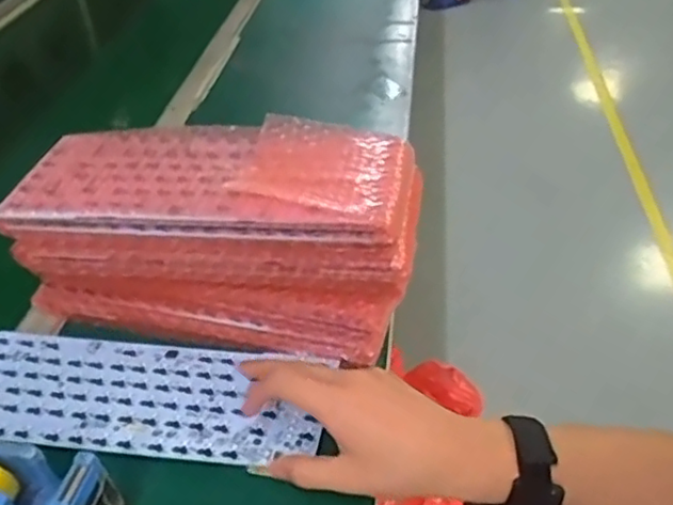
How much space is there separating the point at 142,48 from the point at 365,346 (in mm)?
1658

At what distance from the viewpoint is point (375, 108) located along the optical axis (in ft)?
3.08

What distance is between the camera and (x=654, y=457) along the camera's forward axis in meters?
0.45

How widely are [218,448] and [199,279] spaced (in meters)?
0.14

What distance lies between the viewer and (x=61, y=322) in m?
0.66

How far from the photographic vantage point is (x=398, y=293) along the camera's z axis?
1.827ft

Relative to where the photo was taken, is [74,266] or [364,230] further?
[74,266]

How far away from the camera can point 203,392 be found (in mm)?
568

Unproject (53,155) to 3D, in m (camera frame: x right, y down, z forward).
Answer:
(-0.245, -0.084, 0.623)

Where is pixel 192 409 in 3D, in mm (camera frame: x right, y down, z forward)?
(-113, 125, 553)

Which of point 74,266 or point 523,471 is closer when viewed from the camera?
point 523,471

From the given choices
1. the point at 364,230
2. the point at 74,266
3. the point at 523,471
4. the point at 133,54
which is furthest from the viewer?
the point at 133,54

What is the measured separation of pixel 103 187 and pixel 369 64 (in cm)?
62.1

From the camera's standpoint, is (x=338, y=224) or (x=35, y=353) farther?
(x=35, y=353)

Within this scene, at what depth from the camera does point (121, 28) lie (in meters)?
1.95

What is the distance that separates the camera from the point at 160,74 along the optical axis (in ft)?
6.80

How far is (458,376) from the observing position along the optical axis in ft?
4.49

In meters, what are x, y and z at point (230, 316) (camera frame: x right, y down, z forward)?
(-0.091, 0.056, 0.611)

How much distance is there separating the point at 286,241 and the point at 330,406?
0.439ft

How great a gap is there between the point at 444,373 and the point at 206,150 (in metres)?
0.91

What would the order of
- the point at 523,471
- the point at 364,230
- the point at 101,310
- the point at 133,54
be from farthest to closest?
the point at 133,54 > the point at 101,310 > the point at 364,230 > the point at 523,471

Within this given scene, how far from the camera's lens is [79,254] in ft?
1.89

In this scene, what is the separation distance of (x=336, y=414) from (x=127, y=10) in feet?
5.74
